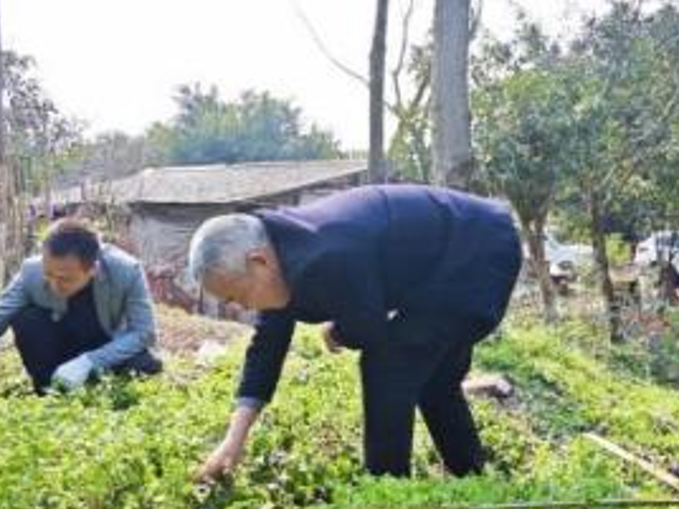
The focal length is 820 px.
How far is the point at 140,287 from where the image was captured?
4.31m

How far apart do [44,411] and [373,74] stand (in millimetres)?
8865

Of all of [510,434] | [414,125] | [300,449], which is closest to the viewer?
[300,449]

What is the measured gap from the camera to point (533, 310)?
492 inches

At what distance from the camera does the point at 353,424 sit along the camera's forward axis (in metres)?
3.56

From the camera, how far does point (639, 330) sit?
10.4 m

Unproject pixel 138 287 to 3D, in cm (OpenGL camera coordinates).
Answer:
(-101, -17, -429)

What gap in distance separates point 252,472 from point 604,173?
8473 millimetres

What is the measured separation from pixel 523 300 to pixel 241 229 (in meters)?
11.4

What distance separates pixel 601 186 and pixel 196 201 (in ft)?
44.3

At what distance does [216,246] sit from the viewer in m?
2.47

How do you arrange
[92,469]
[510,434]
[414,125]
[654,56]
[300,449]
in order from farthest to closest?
[414,125], [654,56], [510,434], [300,449], [92,469]

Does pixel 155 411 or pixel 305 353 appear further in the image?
pixel 305 353

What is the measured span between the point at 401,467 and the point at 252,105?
4878 cm

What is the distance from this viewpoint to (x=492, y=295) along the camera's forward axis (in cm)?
287

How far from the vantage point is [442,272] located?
2.84 meters

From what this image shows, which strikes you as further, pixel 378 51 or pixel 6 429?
pixel 378 51

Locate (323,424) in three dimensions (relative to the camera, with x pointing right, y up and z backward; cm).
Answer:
(-6, -72, -347)

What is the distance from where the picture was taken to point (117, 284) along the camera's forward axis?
4.22m

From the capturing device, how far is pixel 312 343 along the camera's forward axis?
5959 millimetres

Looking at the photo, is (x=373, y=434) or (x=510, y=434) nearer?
(x=373, y=434)

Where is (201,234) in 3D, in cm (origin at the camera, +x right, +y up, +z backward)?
(-40, 6, -251)

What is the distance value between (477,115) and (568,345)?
3316mm
